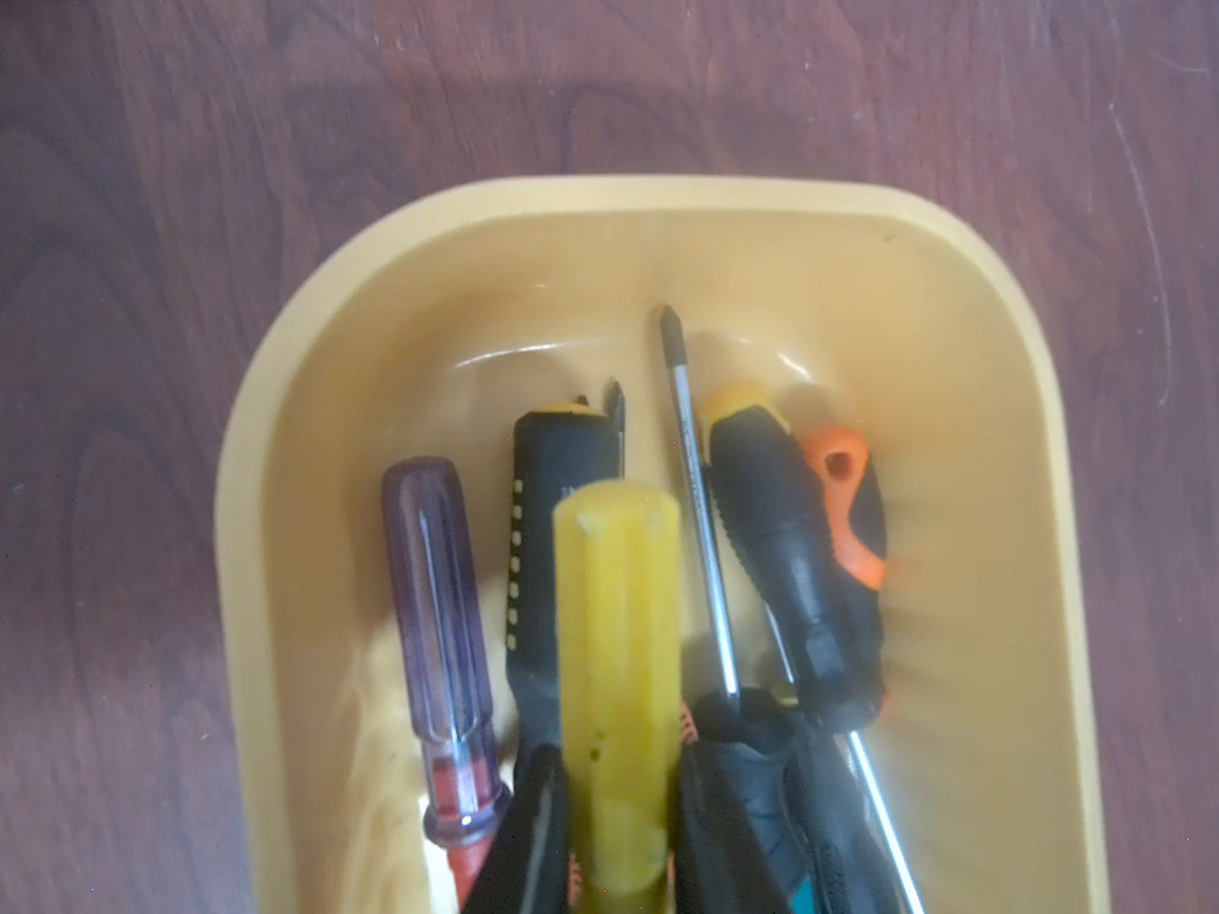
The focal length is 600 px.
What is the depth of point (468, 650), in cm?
14.1
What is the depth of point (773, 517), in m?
0.157
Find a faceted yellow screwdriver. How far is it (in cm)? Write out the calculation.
Pixel: (600, 635)
Edge pixels: (561, 710), (680, 707)
Size in the image = sqrt((680 - 561)**2 + (710 - 707)**2) = 119 px
Actual size ~ 1.4 cm
Distance from the camera = focal length * actual size / size in the image = 600 * 1.4 / 119 = 7.1 cm
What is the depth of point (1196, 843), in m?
0.241
